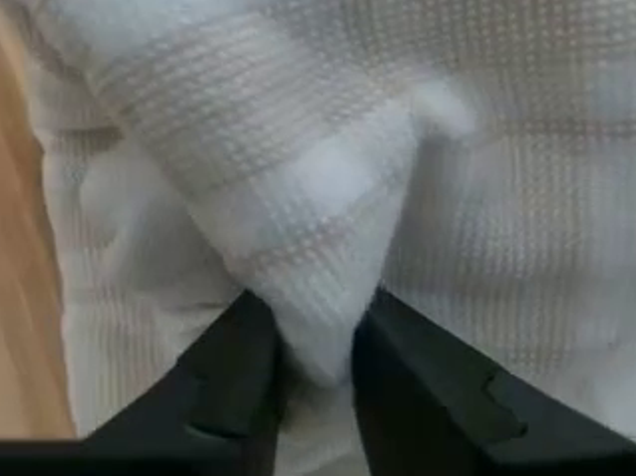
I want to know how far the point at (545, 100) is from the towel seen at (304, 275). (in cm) 5.7 cm
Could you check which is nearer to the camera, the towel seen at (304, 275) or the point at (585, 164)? The towel seen at (304, 275) is nearer.
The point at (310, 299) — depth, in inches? Roughly 3.6 in.
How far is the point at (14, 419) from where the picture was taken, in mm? Around 139 mm.
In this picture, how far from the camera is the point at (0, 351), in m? Roughly 0.145 m from the viewpoint.
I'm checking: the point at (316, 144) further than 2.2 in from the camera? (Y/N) Y
